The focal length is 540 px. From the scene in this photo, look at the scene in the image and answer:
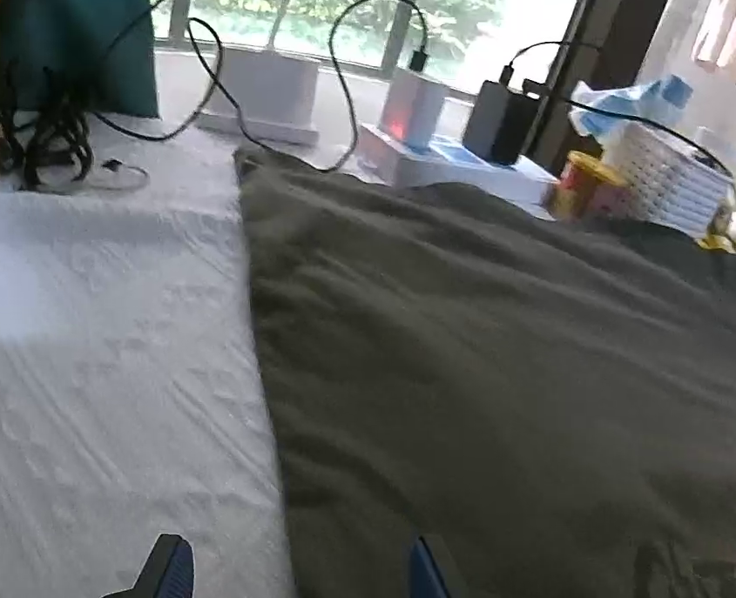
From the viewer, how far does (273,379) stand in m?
0.192

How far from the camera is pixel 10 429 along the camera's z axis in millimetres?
139

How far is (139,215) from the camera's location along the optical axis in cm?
24.5

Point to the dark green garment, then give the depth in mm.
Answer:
[526,394], 230 mm

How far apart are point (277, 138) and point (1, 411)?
1.003ft

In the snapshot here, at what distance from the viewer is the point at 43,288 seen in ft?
0.637

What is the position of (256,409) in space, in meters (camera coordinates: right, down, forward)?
(-0.039, 0.038, 0.181)

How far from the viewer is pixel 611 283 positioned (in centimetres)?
36.2

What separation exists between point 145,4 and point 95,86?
0.073m

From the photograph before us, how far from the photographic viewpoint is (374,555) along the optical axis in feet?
0.467

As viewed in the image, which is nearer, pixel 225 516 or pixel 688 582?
pixel 225 516

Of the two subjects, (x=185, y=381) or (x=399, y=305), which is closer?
(x=185, y=381)

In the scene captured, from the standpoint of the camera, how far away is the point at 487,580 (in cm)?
14.7

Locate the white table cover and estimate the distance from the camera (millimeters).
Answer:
(99, 394), 162 millimeters

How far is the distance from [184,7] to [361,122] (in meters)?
1.528

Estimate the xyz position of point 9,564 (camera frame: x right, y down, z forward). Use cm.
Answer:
(-9.5, 6.7, 10.6)

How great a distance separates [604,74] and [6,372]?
56.4cm

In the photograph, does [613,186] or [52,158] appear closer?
[52,158]

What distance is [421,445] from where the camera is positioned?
7.21 inches
